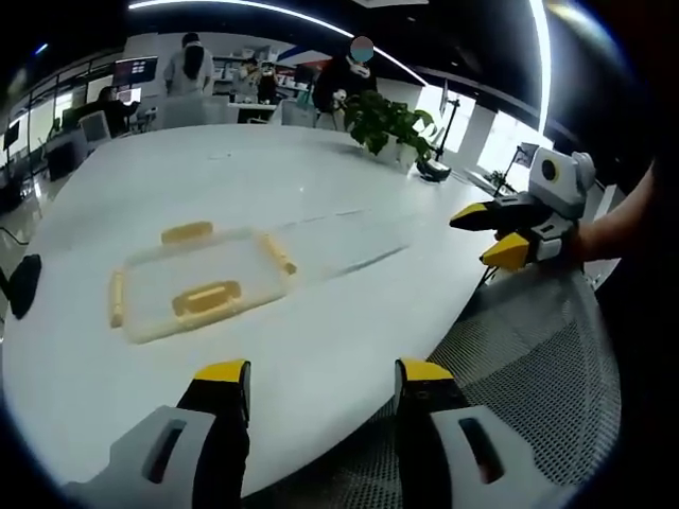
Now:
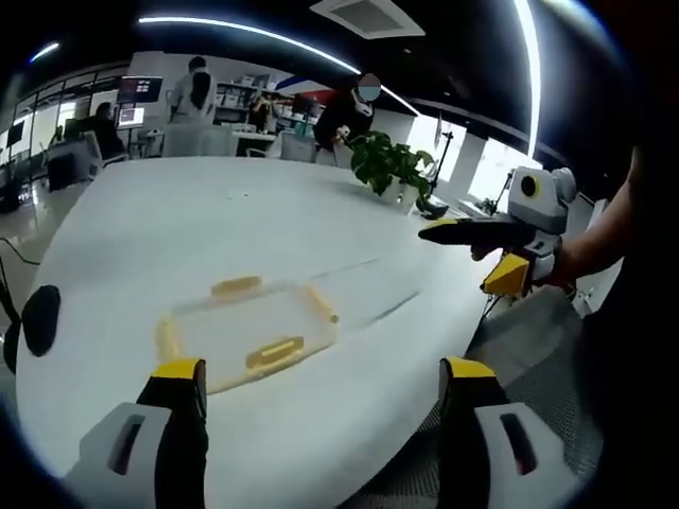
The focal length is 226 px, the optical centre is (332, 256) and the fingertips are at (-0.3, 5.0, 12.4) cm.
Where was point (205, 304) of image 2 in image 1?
[158, 255]
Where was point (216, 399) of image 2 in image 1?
[145, 347]
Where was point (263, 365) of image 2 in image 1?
[194, 313]
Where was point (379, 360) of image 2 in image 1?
[339, 317]
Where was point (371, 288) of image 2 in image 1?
[345, 240]
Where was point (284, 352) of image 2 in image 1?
[217, 299]
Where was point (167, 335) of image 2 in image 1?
[115, 285]
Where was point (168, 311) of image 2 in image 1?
[122, 262]
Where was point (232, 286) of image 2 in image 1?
[183, 233]
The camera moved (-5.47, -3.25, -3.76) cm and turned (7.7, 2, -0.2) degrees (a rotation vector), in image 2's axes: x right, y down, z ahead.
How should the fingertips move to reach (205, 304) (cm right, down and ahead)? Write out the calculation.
Match in image 1: (158, 255)
Lens distortion: too large to triangulate
Depth by eye ≈ 22.7 cm
Right of the camera ≈ -14.8 cm
Down from the camera ≈ 5.6 cm
From the fingertips = (right, down, depth) − fingertips = (-14.8, 5.6, 22.7) − (-0.3, 5.0, 12.4) = (-14.5, 0.6, 10.3) cm
Between the fingers? no
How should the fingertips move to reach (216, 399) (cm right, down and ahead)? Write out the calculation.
Match in image 1: (145, 347)
Lens distortion: too large to triangulate
Depth by eye ≈ 14.4 cm
Right of the camera ≈ -9.8 cm
Down from the camera ≈ 12.1 cm
From the fingertips = (right, down, depth) − fingertips = (-9.8, 12.1, 14.4) − (-0.3, 5.0, 12.4) = (-9.5, 7.1, 2.0) cm
Between the fingers? no
